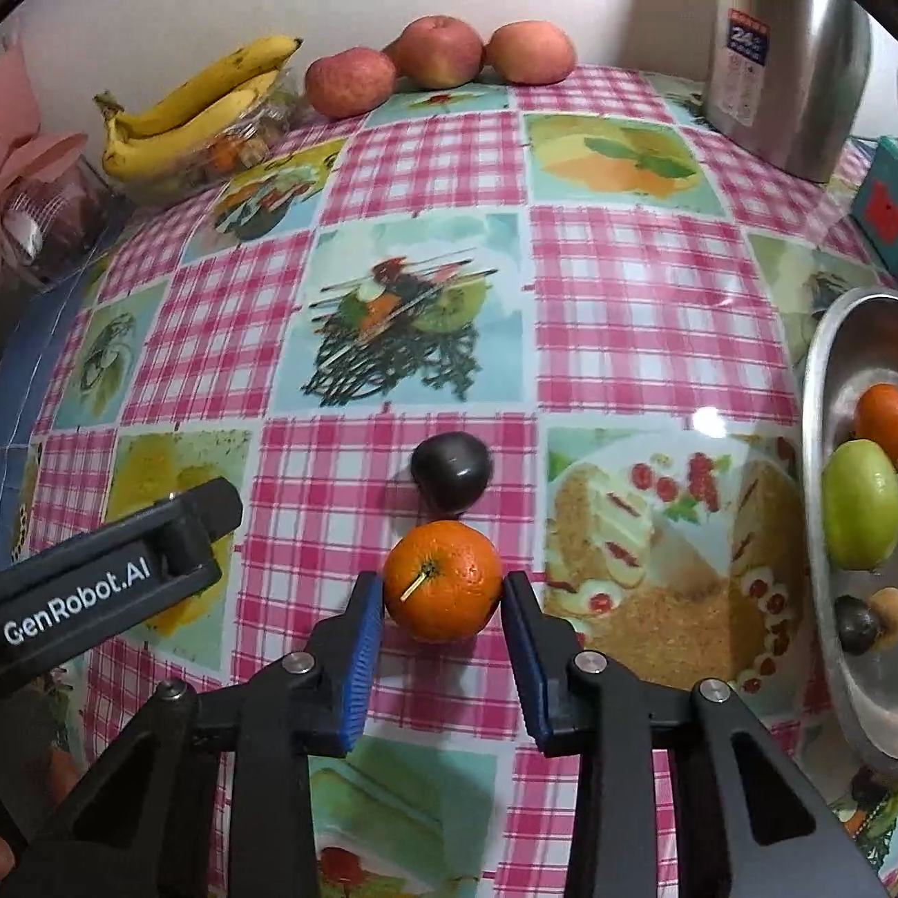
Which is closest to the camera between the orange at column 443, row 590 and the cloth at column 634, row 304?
The orange.
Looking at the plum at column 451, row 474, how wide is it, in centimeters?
Around 2.8 cm.
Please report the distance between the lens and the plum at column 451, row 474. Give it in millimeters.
Around 139 mm.
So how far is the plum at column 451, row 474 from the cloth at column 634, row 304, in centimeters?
Around 11.4 cm.
